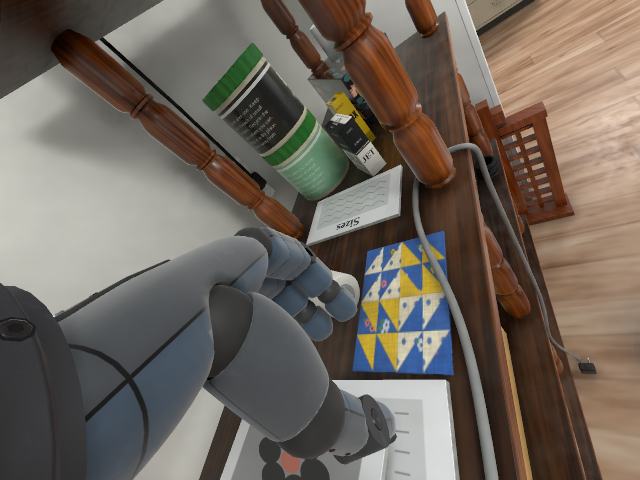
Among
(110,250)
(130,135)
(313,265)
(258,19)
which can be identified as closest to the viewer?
(313,265)

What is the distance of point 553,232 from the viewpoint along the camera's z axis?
1.117 m

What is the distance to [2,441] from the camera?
0.030 m

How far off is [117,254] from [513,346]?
0.709m

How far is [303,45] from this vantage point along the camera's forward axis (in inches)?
27.60

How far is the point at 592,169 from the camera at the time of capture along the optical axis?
1154 millimetres

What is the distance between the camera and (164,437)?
52mm

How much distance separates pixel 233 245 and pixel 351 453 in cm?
7.9

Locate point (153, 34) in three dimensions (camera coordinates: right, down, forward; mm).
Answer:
(-310, -383, 522)

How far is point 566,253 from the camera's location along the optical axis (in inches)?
41.22

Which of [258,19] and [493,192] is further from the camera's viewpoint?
[258,19]

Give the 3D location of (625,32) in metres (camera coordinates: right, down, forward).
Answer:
(1.548, -1.052, 1.421)

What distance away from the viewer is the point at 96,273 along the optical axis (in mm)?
368

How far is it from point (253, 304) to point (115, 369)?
0.033 meters

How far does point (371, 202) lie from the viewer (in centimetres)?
42.0

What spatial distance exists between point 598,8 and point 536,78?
53.6 cm

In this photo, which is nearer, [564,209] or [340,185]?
[340,185]

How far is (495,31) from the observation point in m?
2.207

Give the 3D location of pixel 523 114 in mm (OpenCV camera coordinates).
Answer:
(651, -402, 897)

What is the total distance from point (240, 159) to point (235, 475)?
0.529 metres

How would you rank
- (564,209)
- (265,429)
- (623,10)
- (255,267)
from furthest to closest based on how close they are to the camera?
1. (623,10)
2. (564,209)
3. (255,267)
4. (265,429)

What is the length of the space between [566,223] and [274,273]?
139.2 centimetres

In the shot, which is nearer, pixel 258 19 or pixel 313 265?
pixel 313 265
